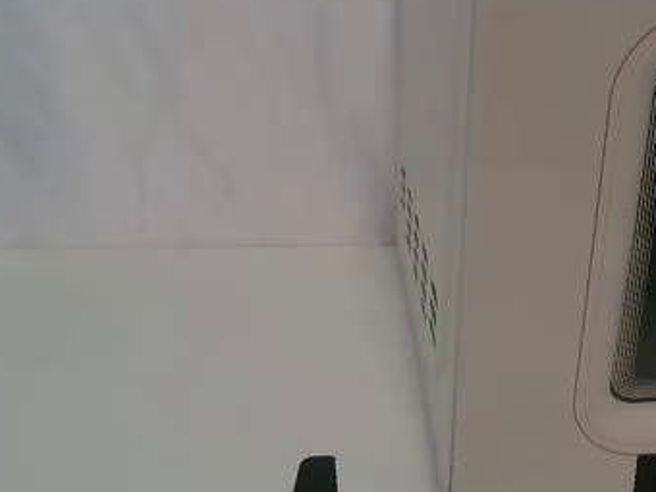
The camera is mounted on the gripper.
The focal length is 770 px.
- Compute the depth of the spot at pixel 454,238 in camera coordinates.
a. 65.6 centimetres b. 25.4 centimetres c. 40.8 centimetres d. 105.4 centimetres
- b
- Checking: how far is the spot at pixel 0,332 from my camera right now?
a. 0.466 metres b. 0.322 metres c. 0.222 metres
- a
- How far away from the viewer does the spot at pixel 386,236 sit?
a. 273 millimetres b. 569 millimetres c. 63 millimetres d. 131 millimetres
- b
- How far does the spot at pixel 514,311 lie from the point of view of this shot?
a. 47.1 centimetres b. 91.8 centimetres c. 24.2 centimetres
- c
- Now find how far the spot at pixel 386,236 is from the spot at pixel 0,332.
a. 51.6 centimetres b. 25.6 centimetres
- b
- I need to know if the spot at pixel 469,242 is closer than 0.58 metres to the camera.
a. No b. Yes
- b
